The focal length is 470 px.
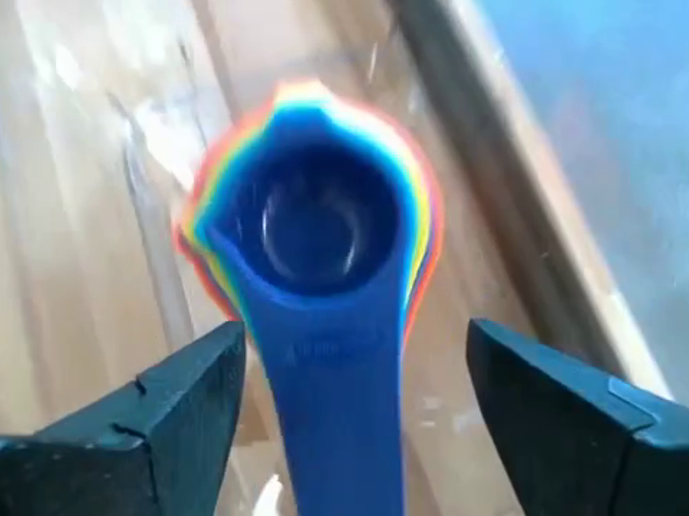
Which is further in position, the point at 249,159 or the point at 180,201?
the point at 180,201

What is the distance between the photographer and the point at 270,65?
0.225 metres

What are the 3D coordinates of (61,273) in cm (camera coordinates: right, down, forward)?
(-12.6, 0.7, 19.9)

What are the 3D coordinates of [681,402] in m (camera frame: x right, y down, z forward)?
(0.140, 0.060, 0.200)

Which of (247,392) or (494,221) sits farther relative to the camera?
(494,221)

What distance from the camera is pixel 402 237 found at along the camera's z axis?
13.1 centimetres

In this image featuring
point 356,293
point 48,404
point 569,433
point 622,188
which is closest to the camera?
point 569,433

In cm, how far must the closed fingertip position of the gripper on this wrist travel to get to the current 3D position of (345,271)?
2.7

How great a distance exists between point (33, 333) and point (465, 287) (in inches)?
7.45

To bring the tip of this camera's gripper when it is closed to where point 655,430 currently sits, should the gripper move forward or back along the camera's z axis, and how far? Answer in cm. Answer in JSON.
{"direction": "back", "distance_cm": 4.8}

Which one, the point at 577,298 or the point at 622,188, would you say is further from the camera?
the point at 622,188

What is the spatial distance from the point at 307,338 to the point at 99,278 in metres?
0.124

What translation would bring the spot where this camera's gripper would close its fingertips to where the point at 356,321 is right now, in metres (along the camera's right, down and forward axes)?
(-0.001, -0.002, 0.016)

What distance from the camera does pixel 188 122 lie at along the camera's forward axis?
21.7 centimetres

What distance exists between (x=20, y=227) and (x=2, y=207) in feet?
0.045

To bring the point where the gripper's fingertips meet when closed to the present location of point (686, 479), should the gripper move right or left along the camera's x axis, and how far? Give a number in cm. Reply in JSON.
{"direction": "right", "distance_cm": 3.4}

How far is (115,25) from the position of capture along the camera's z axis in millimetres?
225

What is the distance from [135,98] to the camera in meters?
0.218

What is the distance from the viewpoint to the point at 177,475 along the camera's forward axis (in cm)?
6.6

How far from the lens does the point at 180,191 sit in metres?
0.210

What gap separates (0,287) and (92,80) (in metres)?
0.106

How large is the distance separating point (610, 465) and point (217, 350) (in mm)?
63

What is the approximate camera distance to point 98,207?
0.676 ft

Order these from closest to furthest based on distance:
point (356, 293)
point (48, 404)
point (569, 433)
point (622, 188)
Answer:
1. point (569, 433)
2. point (356, 293)
3. point (48, 404)
4. point (622, 188)

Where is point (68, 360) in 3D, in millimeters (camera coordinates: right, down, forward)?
(-118, 44, 192)

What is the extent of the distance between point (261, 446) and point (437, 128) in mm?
162

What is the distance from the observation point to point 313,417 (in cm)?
12.4
